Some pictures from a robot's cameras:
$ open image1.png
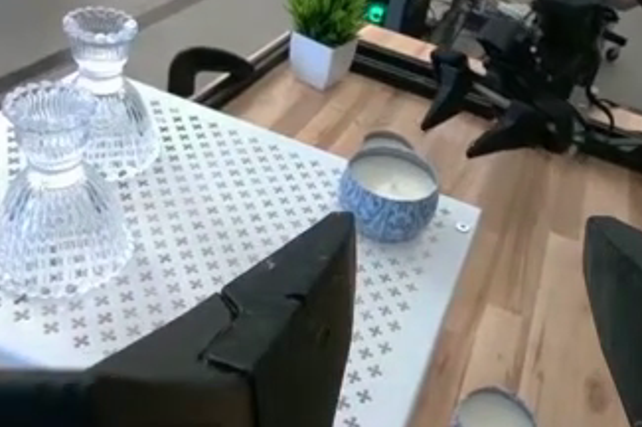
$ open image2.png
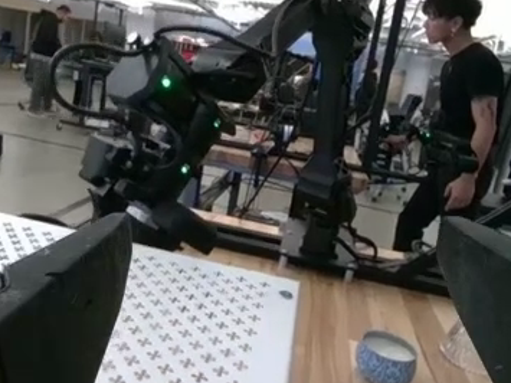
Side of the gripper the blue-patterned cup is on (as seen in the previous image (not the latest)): right
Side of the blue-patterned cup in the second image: right.
